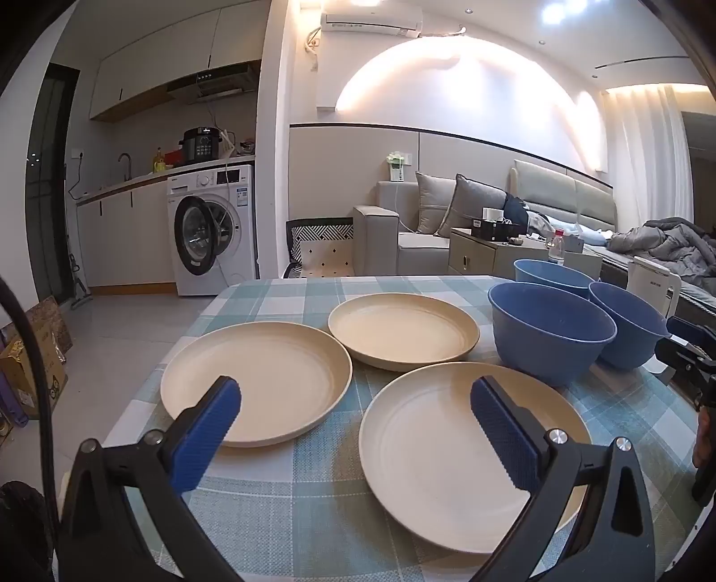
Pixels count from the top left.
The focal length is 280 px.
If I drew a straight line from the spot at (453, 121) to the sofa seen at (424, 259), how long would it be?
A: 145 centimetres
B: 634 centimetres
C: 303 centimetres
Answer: A: 145 centimetres
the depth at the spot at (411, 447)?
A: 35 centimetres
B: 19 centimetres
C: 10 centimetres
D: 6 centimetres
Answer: B: 19 centimetres
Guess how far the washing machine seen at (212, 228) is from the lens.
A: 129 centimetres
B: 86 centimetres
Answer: A: 129 centimetres
